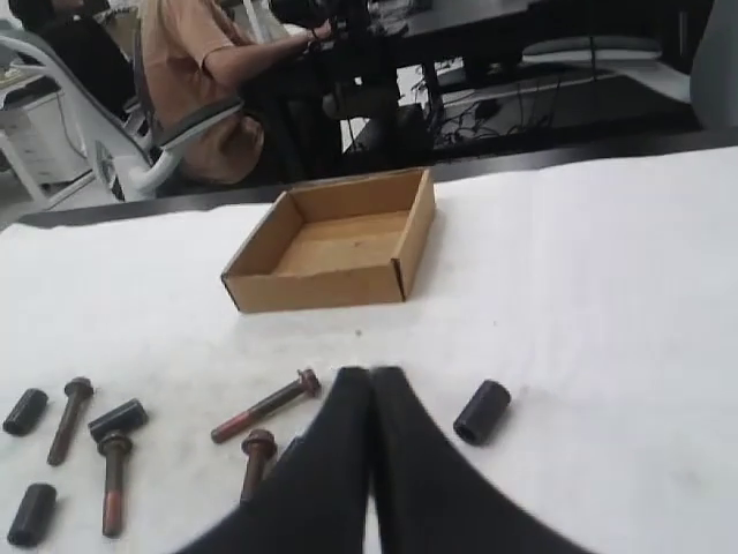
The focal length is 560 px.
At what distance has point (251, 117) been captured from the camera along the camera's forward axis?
166.1cm

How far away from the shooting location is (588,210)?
0.466 metres

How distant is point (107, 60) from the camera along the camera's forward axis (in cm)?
204.6

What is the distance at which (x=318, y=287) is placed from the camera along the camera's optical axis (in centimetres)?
43.8

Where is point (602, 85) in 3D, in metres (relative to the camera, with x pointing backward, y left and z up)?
(-2.541, -1.039, 0.737)

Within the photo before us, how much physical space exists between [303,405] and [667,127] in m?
1.989

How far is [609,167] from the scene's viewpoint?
1.699ft

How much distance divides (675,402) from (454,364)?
12.1 centimetres

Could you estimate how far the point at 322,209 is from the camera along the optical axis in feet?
1.897

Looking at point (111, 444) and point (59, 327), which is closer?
point (111, 444)

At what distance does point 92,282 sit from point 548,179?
47.6 centimetres

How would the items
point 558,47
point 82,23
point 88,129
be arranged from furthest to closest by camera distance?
point 82,23
point 88,129
point 558,47

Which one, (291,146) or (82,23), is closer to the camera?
(291,146)

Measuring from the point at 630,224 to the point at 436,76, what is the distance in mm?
2570

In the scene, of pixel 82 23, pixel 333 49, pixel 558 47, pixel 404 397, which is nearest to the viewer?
pixel 404 397

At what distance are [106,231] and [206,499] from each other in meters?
0.500

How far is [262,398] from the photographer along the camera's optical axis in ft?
1.238

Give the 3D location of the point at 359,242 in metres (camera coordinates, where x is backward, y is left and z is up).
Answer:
(-0.519, 0.010, 0.008)

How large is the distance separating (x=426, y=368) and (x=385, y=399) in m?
0.266

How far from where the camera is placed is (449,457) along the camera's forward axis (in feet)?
0.269

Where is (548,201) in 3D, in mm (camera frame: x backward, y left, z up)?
(-495, -156, 44)

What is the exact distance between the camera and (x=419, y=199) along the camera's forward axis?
1.539 ft
